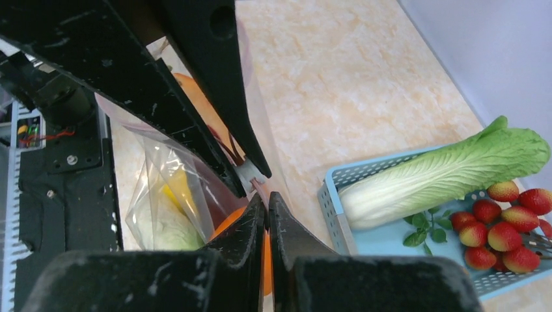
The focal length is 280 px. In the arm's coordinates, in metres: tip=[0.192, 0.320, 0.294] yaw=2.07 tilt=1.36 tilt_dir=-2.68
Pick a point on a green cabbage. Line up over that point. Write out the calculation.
Green cabbage: at (500, 155)
Spot straight below the gripper: (235, 264)
Offset right in the image: about 0.346 m
Offset up in the image: about 0.130 m
Image right, in the arm's axes = (cos(yaw), sin(yaw)) = (cos(2.07), sin(2.07)) = (-0.479, 0.878)
Image up, in the arm's axes = (-sin(yaw), cos(yaw)) = (-0.878, -0.479)
Move = offset right * image right + offset up * image up = 0.346 * (-0.479, 0.878) + 0.130 * (-0.878, -0.479) = (-0.280, 0.242) m
New position = tip + move = (0.192, 0.320) + (-0.280, 0.242) = (-0.088, 0.562) m
Length of the move = sqrt((-0.280)^2 + 0.242^2) = 0.370 m
Lined up before the move (within 0.02 m)? 0.370 >= 0.02, so no
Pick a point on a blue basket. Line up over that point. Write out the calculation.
Blue basket: at (374, 242)
Spot straight below the gripper: (235, 264)
Offset right in the image: about 0.214 m
Offset up in the image: about 0.037 m
Image right, in the arm's axes = (cos(yaw), sin(yaw)) = (cos(2.07), sin(2.07)) = (-0.479, 0.878)
Image up, in the arm's axes = (-sin(yaw), cos(yaw)) = (-0.878, -0.479)
Move = offset right * image right + offset up * image up = 0.214 * (-0.479, 0.878) + 0.037 * (-0.878, -0.479) = (-0.135, 0.170) m
New position = tip + move = (0.192, 0.320) + (-0.135, 0.170) = (0.057, 0.490) m
Length of the move = sqrt((-0.135)^2 + 0.170^2) = 0.217 m
Lined up before the move (within 0.02 m)? 0.217 >= 0.02, so no
